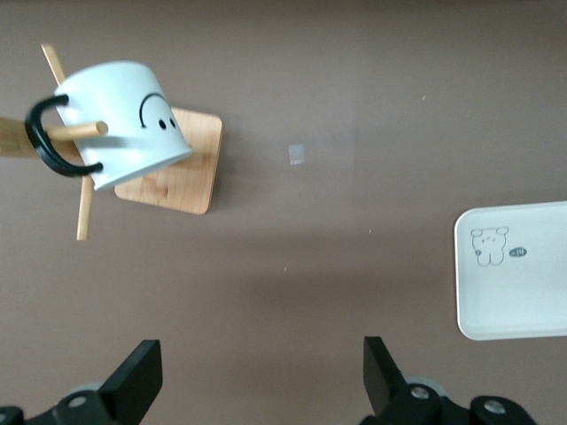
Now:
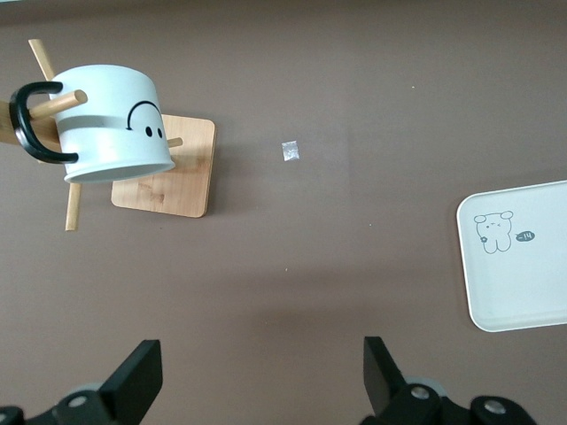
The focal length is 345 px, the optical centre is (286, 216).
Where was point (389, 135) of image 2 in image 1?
[396, 144]
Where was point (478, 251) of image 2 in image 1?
[472, 262]
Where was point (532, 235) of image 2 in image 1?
[524, 252]
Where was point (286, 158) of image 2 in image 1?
[292, 160]
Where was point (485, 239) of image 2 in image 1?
[479, 252]
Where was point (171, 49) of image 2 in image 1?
[180, 39]
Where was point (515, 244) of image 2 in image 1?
[507, 259]
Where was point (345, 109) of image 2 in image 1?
[354, 115]
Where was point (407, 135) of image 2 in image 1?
[414, 146]
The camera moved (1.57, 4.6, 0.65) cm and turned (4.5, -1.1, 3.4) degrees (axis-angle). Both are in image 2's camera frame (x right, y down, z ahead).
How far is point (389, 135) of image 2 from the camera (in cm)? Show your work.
Same point in image 1: (396, 144)
Lens distortion: small
With the camera's turn undone = (396, 144) rotated by (-4.5, 1.1, -3.4) degrees = (398, 165)
Shift in y = 165 - 135 = 30 px
Pixels from centre = 165 - 216 = -51 px
Depth = (focal length * move down - pixels from centre * move ahead) / shift = (345 * 4.6 - (-51) * 0.65) / 30 = (1587 - (-33.15)) / 30 = 1620.15 / 30 = 54.0 cm
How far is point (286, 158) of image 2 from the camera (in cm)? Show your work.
Same point in image 1: (292, 160)
Lens distortion: small
With the camera's turn undone = (292, 160) rotated by (-4.5, 1.1, -3.4) degrees = (296, 187)
Shift in y = 187 - 158 = 29 px
Pixels from centre = 187 - 216 = -29 px
Depth = (focal length * move down - pixels from centre * move ahead) / shift = (345 * 4.6 - (-29) * 0.65) / 29 = (1587 - (-18.85)) / 29 = 1605.85 / 29 = 55.4 cm
